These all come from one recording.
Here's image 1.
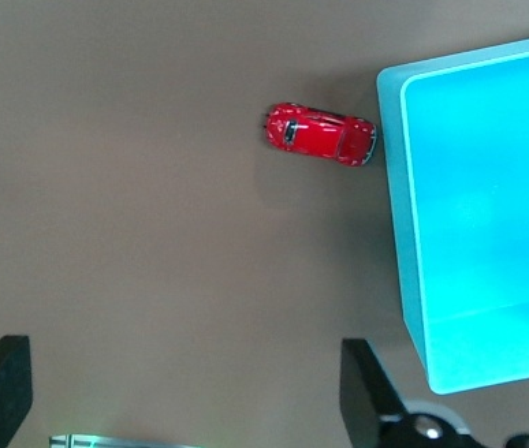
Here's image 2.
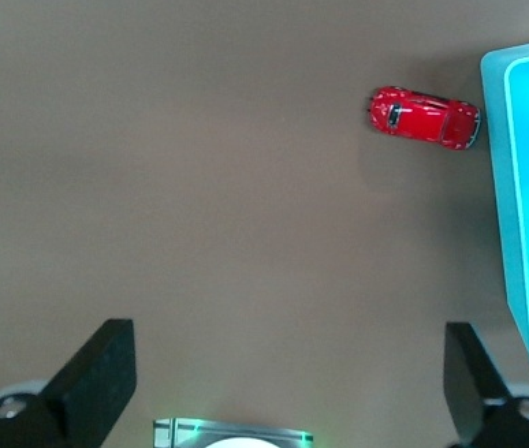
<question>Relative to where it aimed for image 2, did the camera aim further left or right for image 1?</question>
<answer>right</answer>
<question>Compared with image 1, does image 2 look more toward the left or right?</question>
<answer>left</answer>
